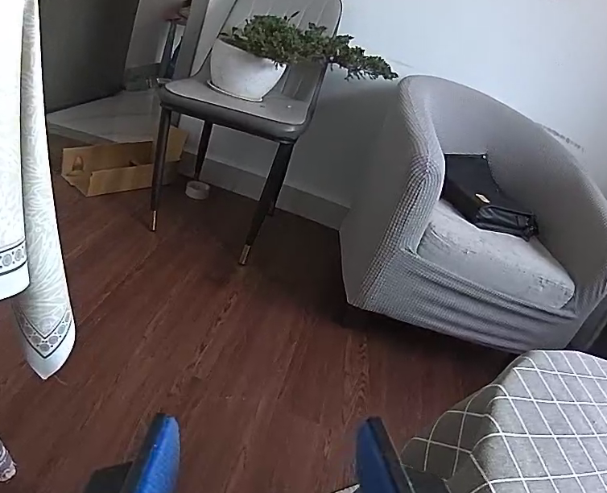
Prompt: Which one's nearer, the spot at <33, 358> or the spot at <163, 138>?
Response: The spot at <33, 358>

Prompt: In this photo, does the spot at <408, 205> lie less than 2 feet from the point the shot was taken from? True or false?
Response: False

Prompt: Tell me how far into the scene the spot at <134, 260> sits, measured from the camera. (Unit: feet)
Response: 4.2 feet

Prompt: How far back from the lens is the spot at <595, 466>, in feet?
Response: 1.1 feet

